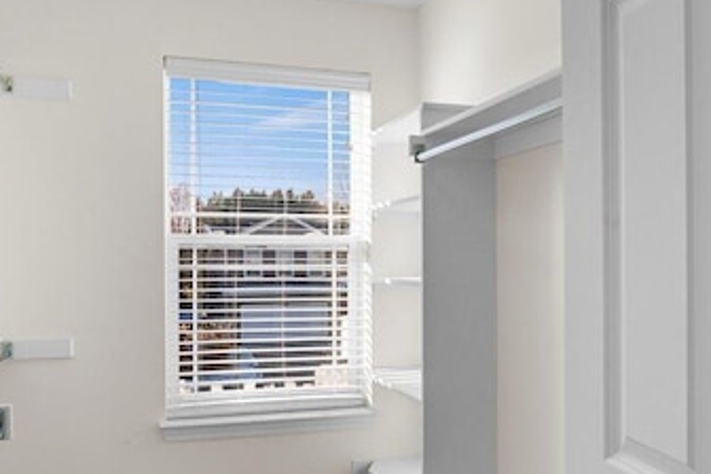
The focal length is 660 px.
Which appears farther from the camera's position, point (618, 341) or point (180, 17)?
point (180, 17)

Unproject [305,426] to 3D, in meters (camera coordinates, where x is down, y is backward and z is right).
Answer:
(0.83, -2.89, -0.22)

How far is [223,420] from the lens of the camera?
109 inches

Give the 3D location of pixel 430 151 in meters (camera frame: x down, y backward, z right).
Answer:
(-0.27, -2.13, 0.23)

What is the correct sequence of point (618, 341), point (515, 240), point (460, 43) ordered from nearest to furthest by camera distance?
1. point (618, 341)
2. point (515, 240)
3. point (460, 43)

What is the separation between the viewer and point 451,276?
2.30m

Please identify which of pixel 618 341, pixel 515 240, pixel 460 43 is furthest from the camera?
pixel 460 43

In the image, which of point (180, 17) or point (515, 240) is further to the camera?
point (180, 17)

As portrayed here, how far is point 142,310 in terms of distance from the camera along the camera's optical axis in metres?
2.69

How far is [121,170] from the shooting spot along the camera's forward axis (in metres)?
2.68

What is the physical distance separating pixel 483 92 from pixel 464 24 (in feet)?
1.12

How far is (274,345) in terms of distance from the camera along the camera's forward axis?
2.92 m

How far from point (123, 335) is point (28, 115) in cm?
95

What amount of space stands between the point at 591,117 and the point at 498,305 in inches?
56.4

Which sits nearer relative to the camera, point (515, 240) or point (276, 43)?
point (515, 240)

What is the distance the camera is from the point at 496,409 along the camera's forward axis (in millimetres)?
2345

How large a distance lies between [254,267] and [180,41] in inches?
39.7

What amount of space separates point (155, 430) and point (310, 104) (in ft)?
5.12

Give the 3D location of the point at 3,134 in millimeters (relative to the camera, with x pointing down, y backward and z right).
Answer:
(-401, -2531, -1380)

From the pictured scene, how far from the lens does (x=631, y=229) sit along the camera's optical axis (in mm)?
893

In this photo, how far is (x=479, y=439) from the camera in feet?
7.67

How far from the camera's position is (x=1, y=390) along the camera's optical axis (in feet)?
8.20

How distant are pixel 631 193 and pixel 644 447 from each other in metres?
0.33
